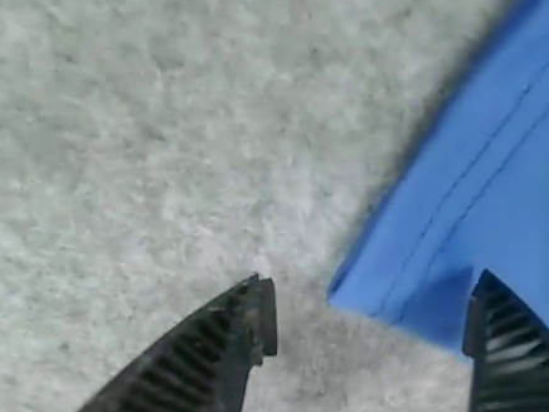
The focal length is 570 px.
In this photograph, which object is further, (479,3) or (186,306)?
(186,306)

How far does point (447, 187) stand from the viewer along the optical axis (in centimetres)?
11.5

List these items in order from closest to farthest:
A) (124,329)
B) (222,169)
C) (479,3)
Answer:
(479,3) < (222,169) < (124,329)

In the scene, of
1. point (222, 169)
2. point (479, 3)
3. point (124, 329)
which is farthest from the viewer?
point (124, 329)

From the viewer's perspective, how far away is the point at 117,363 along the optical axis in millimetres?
150

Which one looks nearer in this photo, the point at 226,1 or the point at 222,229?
the point at 226,1

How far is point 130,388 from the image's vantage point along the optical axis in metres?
0.096

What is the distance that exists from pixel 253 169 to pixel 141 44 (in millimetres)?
32

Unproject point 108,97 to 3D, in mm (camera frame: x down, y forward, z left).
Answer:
(-21, 115, 32)

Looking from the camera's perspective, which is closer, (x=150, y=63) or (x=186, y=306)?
(x=150, y=63)

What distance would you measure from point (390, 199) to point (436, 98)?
0.022m

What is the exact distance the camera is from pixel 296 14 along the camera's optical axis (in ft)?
0.342

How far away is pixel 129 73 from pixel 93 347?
0.073 metres

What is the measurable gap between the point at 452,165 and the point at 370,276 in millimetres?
31

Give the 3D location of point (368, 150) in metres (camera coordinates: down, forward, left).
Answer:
(-0.011, 0.115, -0.019)

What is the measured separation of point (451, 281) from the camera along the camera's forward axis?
0.127m

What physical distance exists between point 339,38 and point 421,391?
9.2 centimetres

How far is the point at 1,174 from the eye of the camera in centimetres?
12.6

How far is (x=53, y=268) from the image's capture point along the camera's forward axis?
13.7cm

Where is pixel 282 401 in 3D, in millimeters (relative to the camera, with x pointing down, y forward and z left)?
(52, 151, -2)

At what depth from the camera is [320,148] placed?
0.380 feet

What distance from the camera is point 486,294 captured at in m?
0.111

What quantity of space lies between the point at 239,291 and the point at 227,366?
22 mm
